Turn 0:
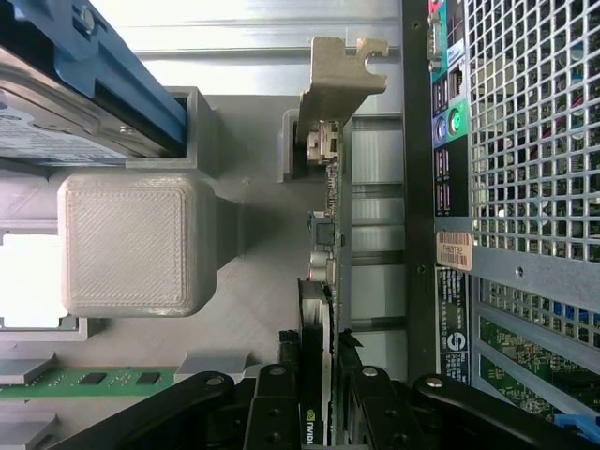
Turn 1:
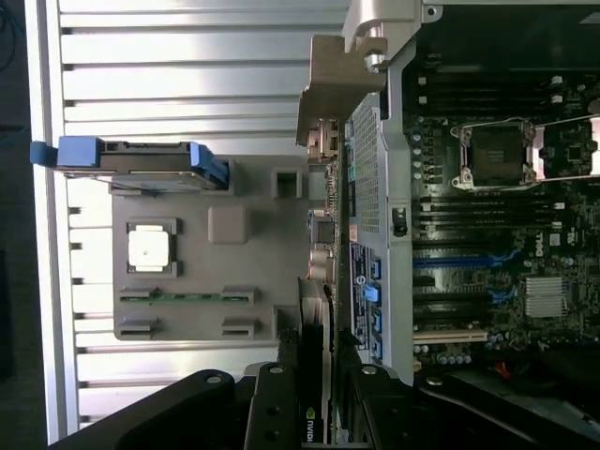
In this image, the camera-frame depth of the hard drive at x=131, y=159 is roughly 0.26m.
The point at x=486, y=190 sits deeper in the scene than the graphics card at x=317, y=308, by 0.26m.
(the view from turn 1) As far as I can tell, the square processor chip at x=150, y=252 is 0.39m from the camera.
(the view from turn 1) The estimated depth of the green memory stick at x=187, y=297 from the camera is 0.40m.
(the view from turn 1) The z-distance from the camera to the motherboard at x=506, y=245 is 0.41m.
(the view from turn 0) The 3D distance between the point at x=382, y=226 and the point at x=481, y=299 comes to 0.07m.
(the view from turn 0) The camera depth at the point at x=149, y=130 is 0.14m.
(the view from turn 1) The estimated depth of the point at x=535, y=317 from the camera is 0.41m.
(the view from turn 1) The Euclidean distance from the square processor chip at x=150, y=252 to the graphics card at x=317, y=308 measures 0.30m.
